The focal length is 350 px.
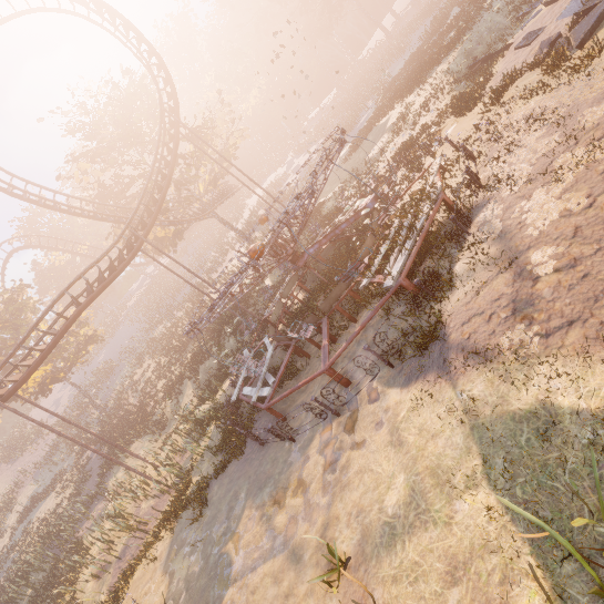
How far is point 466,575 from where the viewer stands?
4672mm

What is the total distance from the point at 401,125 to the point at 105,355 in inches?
2179

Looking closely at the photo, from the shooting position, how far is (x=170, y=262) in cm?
7753

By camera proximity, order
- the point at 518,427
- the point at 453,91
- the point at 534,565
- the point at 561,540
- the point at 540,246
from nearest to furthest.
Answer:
the point at 561,540 → the point at 534,565 → the point at 518,427 → the point at 540,246 → the point at 453,91

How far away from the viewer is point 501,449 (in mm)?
5193

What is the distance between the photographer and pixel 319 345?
13033 millimetres

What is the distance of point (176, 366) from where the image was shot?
111ft

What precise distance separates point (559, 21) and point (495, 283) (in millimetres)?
13523

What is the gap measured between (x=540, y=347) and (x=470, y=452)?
2030mm

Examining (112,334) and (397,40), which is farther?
(112,334)

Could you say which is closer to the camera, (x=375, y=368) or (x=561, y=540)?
(x=561, y=540)

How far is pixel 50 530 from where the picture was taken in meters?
27.3

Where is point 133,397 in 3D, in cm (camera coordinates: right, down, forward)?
(-1695, 952, 3623)

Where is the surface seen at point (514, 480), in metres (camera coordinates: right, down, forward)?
(2.86, 2.39, 4.82)

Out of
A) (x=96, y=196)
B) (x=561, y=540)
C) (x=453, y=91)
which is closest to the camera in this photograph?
(x=561, y=540)

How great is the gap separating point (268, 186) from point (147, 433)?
38.0 meters

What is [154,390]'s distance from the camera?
1314 inches

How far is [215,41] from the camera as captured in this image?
58.4 metres

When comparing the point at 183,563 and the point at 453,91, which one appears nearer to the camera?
the point at 183,563

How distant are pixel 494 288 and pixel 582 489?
3970 millimetres

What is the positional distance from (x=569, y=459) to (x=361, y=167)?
22956 millimetres

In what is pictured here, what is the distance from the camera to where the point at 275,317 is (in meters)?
16.9

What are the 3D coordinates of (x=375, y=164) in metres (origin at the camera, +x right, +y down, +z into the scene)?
(4.58, -8.63, 21.86)
